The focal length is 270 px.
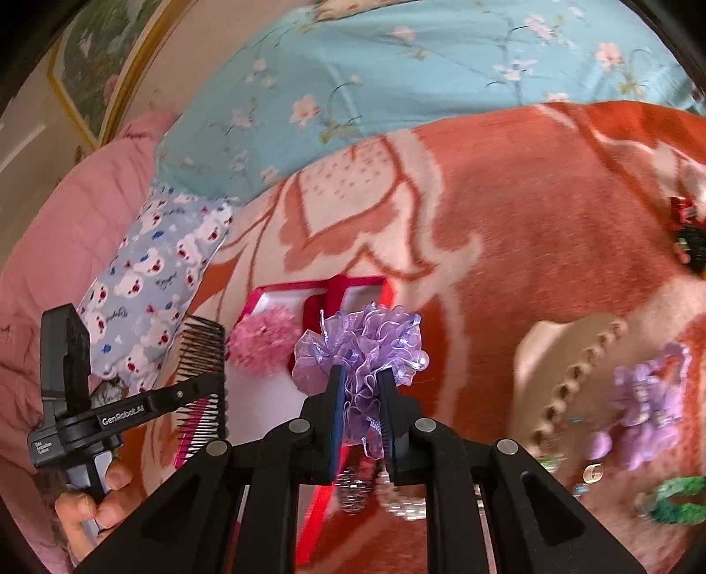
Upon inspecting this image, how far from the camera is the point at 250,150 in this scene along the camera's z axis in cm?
48.2

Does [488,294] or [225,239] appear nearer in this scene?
[488,294]

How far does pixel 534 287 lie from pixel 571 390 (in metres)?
0.104

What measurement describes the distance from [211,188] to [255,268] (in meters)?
0.340

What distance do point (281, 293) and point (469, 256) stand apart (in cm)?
24.5

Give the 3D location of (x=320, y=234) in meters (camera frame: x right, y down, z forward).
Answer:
(-0.060, -0.107, 0.412)

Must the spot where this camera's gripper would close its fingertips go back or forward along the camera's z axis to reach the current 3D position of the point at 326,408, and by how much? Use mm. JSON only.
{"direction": "back", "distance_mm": 44}

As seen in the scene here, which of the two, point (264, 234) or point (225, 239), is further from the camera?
point (225, 239)

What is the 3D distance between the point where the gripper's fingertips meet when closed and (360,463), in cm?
11.5

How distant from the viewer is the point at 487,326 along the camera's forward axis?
0.208 metres

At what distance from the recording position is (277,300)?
37.2cm

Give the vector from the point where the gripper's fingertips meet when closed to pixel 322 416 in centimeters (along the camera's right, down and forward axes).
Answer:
(-1.3, 0.0, -4.7)

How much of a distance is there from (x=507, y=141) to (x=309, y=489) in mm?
464

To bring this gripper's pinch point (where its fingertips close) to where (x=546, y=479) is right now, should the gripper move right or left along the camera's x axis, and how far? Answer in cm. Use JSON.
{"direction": "right", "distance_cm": 4.7}

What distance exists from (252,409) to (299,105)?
1.599ft

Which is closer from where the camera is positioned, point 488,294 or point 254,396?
point 488,294

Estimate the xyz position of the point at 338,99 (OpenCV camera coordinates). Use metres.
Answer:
(-0.035, -0.346, 0.367)

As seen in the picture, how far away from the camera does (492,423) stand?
0.155 meters

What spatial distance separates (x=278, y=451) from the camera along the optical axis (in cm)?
6.3

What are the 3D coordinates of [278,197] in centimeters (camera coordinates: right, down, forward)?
(-16.5, -21.7, 51.4)

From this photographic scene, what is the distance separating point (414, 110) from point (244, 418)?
505 mm

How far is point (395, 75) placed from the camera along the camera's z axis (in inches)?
12.41

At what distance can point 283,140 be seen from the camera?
0.451 meters

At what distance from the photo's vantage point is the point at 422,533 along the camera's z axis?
4.89 inches

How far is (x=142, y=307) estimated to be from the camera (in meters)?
0.438

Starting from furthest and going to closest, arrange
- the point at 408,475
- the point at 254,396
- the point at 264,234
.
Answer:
the point at 264,234 → the point at 254,396 → the point at 408,475

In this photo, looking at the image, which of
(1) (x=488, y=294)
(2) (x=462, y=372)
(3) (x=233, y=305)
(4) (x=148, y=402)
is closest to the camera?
(4) (x=148, y=402)
